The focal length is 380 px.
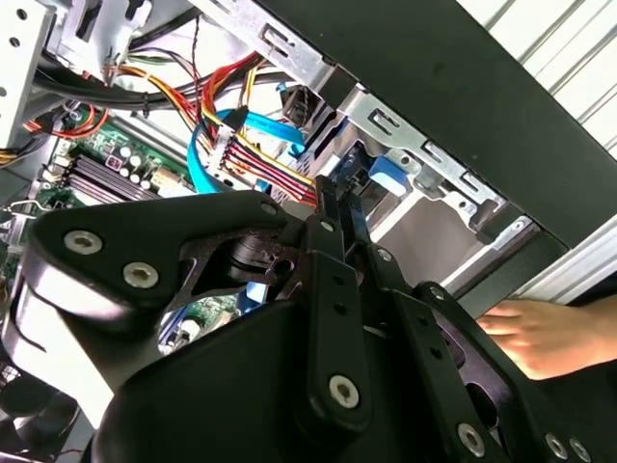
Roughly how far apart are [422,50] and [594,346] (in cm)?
44.6

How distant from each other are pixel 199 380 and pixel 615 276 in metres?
0.509

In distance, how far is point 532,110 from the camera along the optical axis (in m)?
0.133

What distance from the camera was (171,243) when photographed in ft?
0.265

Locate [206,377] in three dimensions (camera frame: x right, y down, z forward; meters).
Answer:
(-0.017, 0.025, 0.063)

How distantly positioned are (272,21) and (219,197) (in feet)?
0.197

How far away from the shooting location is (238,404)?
0.203 ft

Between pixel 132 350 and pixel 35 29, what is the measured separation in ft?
0.397

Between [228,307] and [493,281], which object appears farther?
[228,307]

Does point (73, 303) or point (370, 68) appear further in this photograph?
point (370, 68)

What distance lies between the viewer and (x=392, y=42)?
12.0 cm

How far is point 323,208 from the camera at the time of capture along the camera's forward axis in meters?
0.137

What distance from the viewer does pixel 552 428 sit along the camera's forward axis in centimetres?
8.3

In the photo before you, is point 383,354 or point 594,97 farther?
point 594,97

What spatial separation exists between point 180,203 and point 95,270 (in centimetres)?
3.2

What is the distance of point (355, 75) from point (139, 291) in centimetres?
9.7

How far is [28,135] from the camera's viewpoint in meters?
0.296

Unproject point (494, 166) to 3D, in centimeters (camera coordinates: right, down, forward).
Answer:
(7.1, -2.4, 14.5)

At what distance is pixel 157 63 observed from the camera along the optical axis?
0.265 metres

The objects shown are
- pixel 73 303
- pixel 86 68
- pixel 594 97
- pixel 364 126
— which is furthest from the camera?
pixel 594 97

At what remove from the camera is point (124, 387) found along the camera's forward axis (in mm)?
58

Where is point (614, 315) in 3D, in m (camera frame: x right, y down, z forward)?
(0.343, 0.096, 0.421)

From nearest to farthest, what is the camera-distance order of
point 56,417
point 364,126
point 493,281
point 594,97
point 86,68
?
point 364,126
point 493,281
point 86,68
point 594,97
point 56,417
